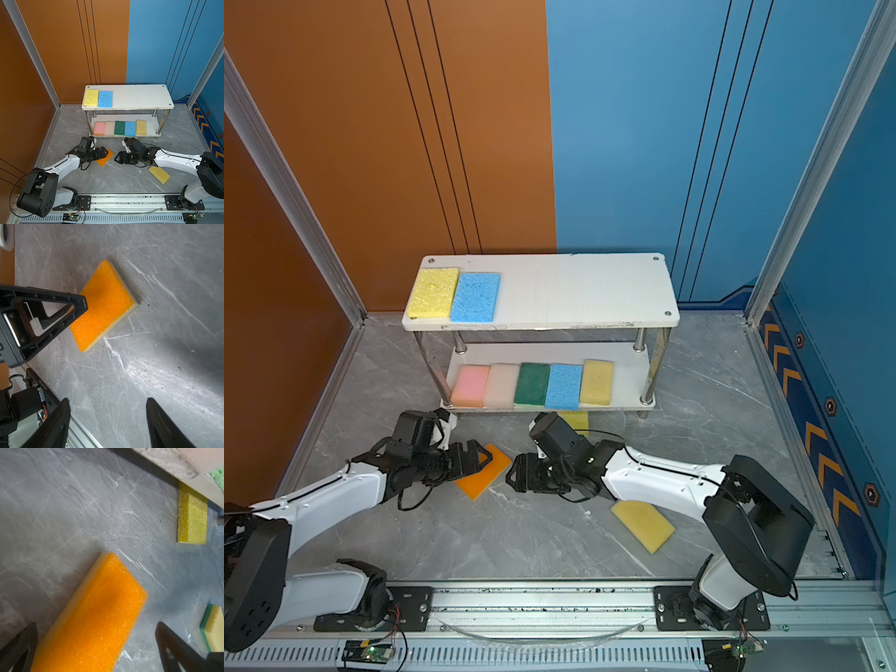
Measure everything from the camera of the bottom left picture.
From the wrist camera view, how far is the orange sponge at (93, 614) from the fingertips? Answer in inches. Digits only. 0.5
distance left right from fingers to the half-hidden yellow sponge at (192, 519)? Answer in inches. 6.1 right
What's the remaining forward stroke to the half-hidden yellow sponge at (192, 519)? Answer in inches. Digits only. 5.6
